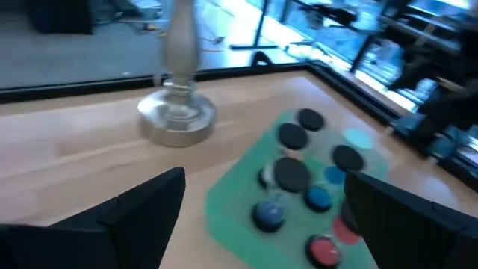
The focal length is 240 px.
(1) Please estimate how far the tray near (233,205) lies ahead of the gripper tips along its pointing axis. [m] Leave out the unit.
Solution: 0.187
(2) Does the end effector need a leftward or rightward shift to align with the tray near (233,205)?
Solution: left
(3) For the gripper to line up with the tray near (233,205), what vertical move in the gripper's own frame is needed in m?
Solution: down by 0.150
